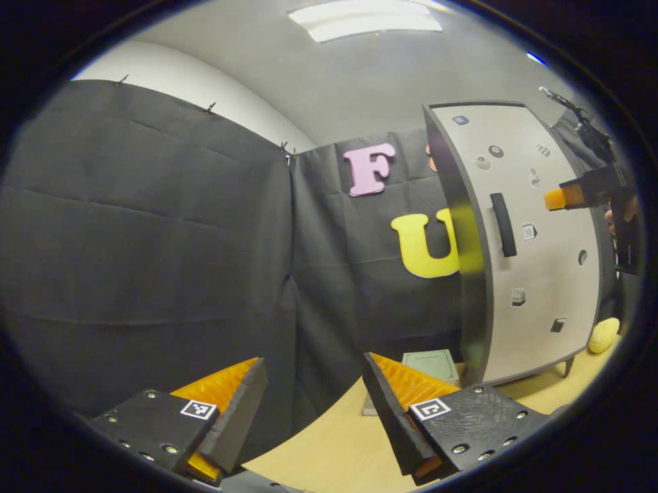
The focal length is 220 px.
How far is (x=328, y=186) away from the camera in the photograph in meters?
1.287

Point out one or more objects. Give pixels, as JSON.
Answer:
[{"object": "wooden table", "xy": [343, 446]}, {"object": "cabinet", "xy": [539, 274]}]

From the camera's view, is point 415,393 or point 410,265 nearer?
point 415,393

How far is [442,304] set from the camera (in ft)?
2.895

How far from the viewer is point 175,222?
64.2 centimetres

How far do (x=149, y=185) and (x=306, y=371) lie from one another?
4.300ft

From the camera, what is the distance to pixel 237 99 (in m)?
1.474

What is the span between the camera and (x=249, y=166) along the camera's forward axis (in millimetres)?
1089

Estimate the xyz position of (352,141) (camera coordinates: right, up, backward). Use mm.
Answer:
(170, 802, -1314)

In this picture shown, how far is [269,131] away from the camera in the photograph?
1.865 metres

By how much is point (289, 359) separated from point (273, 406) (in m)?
0.318

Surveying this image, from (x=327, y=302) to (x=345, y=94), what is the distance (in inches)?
97.26

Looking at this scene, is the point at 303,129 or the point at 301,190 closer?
the point at 301,190

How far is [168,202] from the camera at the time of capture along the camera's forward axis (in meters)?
0.626

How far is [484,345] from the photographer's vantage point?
38.6 cm

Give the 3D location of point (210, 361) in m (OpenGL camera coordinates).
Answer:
(-0.433, -0.493, -0.622)

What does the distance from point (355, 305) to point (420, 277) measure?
0.359 m

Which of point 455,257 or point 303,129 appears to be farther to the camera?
point 303,129
